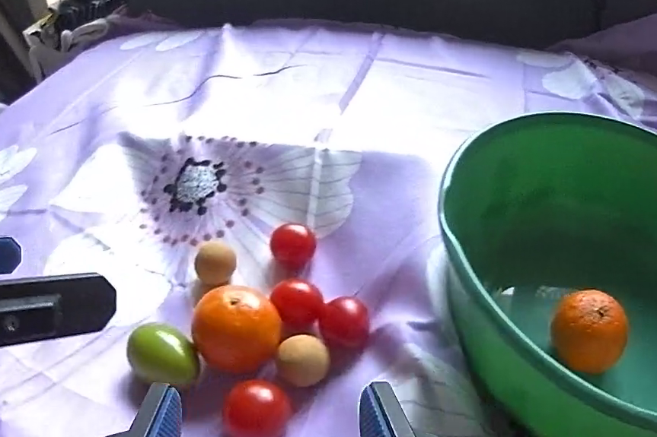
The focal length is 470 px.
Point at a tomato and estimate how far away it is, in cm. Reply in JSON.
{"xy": [257, 411], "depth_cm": 20.2}
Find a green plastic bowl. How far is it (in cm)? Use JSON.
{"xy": [557, 202], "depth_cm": 26.6}
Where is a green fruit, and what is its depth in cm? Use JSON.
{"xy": [160, 349], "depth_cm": 22.8}
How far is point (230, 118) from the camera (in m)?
0.386
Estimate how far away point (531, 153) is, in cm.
24.8
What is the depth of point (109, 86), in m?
0.529
